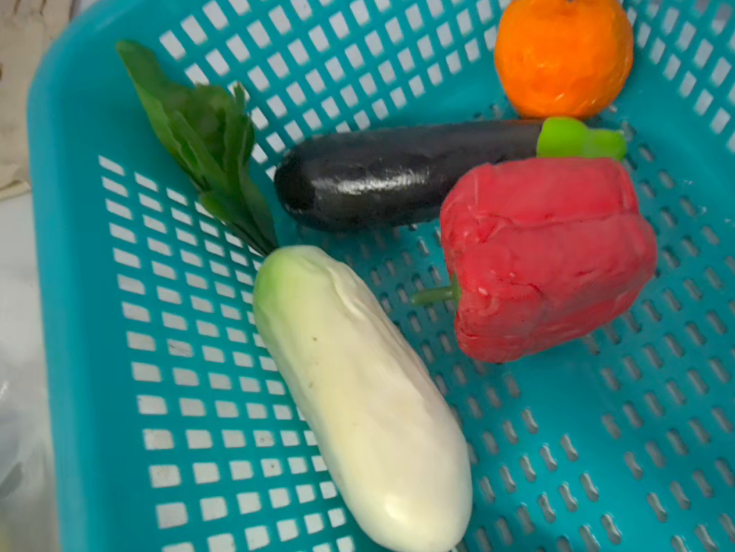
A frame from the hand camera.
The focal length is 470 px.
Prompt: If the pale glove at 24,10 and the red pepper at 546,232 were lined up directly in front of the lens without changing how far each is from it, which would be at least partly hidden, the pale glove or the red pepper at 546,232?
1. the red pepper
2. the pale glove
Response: 2

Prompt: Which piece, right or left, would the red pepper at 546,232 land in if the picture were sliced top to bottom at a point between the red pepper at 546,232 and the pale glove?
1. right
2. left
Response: 1

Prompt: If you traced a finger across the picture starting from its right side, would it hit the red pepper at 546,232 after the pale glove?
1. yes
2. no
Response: 2

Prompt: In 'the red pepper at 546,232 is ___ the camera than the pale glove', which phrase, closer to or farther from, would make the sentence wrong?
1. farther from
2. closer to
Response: 1

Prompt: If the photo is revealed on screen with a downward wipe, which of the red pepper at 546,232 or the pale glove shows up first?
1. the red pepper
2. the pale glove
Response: 2

